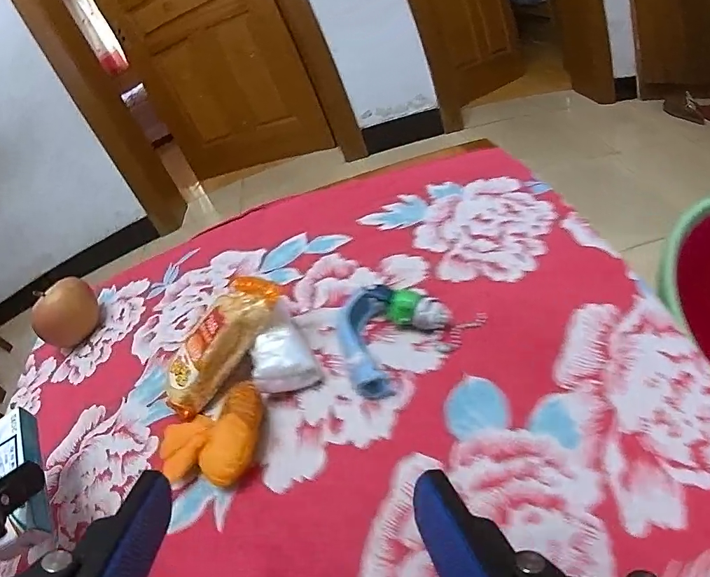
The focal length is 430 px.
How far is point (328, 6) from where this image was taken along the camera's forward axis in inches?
54.11

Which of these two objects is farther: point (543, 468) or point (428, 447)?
point (428, 447)

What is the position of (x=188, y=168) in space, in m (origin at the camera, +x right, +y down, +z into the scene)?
(-0.927, -0.727, 2.300)

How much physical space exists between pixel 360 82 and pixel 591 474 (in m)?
1.698

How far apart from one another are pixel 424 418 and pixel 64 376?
0.327 meters

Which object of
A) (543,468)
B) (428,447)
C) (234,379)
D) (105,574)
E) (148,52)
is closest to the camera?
(105,574)

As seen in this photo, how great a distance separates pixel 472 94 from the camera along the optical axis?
200.0 cm

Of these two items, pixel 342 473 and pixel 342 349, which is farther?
pixel 342 349

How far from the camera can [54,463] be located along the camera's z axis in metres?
0.247

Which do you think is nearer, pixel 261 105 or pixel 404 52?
pixel 404 52

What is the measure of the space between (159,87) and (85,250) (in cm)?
88.3

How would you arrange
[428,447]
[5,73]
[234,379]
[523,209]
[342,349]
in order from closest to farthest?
1. [428,447]
2. [342,349]
3. [234,379]
4. [523,209]
5. [5,73]

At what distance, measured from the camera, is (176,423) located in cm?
24.7

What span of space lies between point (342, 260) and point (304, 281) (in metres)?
0.033

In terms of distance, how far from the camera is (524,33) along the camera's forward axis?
119.62 inches

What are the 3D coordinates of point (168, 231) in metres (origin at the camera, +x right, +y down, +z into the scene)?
(-0.830, -0.282, 1.814)

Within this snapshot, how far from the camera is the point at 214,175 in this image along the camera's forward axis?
2.141 meters

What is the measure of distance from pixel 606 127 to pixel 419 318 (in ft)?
6.128

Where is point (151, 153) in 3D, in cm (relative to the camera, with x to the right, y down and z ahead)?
(-90.0, -65.9, 176.4)

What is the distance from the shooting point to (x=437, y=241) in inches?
12.39

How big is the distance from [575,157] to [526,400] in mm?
1544

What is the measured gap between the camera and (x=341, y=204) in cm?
39.1

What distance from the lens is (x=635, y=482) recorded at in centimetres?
15.1
